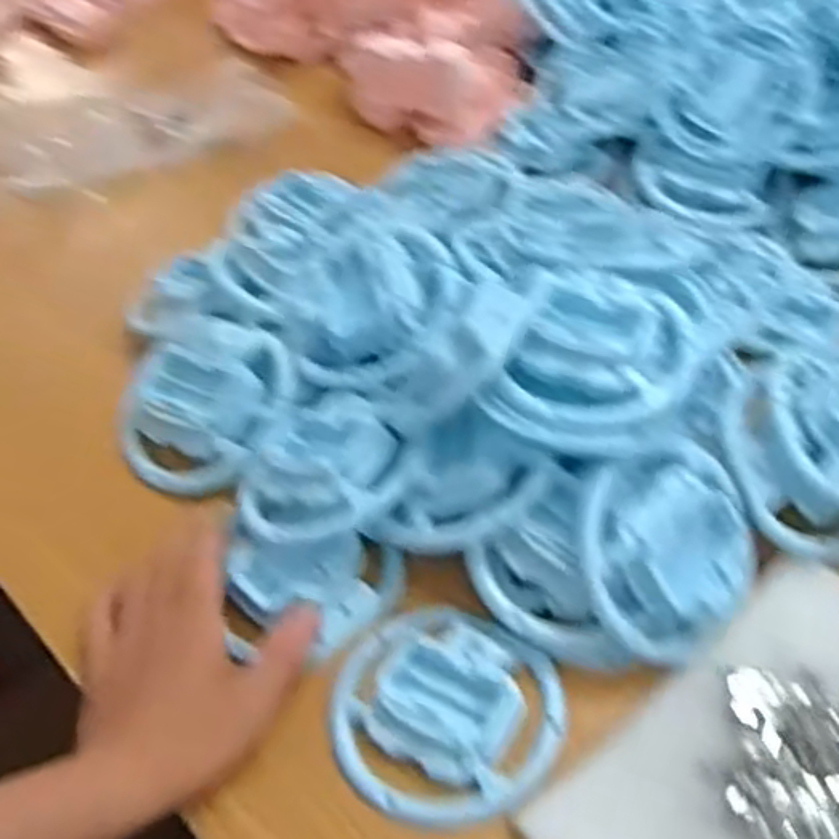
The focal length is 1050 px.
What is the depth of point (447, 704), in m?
0.463
